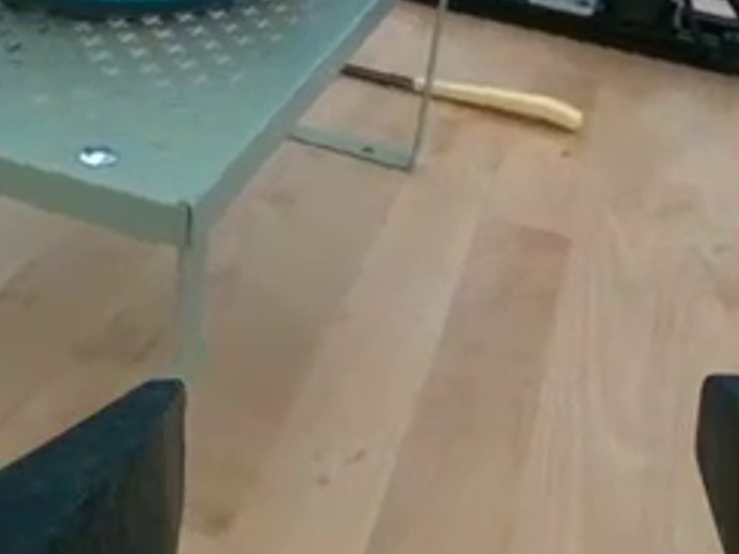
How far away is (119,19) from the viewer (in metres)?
0.30

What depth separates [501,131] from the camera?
24.09 inches

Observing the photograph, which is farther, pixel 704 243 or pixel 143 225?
pixel 704 243

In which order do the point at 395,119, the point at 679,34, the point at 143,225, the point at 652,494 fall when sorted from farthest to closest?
the point at 679,34 > the point at 395,119 > the point at 652,494 > the point at 143,225

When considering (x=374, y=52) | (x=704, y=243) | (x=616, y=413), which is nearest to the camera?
(x=616, y=413)

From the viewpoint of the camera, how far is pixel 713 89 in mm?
711

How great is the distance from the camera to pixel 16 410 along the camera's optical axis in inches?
14.64

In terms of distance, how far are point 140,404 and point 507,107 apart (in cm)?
55.6

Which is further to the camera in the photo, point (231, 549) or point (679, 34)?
point (679, 34)

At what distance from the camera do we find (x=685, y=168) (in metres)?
0.61

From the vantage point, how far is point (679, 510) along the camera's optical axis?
0.38 meters

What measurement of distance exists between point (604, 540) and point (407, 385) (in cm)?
10.1

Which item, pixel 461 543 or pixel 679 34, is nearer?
pixel 461 543

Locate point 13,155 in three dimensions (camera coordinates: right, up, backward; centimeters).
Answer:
(-8.5, 2.9, -23.2)

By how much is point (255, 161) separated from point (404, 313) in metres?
0.20

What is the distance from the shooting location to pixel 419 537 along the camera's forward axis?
0.35m

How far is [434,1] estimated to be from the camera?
2.514 feet

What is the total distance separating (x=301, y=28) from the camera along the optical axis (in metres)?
0.32

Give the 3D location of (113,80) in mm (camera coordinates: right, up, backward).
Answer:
(-72, 55, -270)

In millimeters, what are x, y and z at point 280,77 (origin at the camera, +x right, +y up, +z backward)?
(-26, 59, -286)

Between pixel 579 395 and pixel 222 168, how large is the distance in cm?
23.6

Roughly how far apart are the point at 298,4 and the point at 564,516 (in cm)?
21.0

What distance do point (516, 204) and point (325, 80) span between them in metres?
0.26
